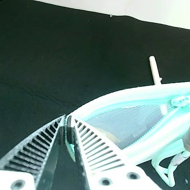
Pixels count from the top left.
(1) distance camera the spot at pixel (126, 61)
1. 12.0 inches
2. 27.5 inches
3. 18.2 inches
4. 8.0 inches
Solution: 3
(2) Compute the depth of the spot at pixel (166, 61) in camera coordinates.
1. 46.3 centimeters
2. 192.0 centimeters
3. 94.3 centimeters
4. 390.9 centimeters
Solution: 1
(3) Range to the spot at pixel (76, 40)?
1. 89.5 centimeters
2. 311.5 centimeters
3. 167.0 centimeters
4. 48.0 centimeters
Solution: 4
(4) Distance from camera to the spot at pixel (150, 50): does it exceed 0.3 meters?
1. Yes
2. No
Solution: 1
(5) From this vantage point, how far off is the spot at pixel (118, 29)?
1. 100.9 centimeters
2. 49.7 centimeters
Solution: 2
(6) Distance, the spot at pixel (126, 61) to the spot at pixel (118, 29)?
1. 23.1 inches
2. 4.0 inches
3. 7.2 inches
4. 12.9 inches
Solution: 2
